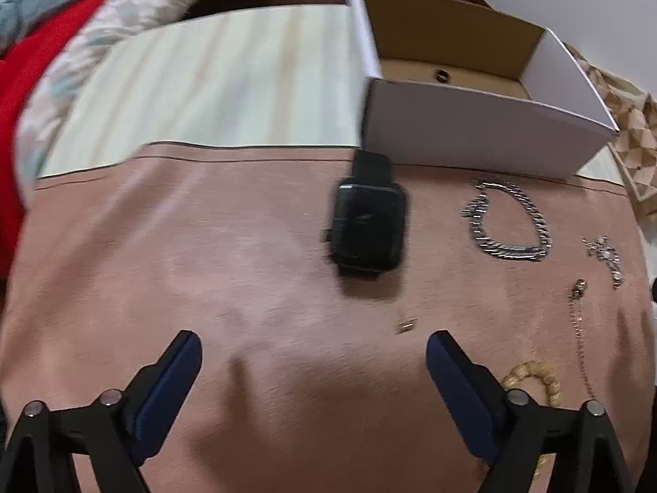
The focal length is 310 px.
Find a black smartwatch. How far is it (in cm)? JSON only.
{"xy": [368, 219], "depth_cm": 12.5}
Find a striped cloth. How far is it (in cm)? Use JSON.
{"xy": [220, 76], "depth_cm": 22.0}
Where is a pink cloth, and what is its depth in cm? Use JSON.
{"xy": [235, 287], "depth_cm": 16.3}
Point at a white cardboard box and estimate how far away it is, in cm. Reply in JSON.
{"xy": [486, 136], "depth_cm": 15.1}
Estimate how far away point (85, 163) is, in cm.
19.9
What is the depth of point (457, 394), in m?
0.080
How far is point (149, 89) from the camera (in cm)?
22.4
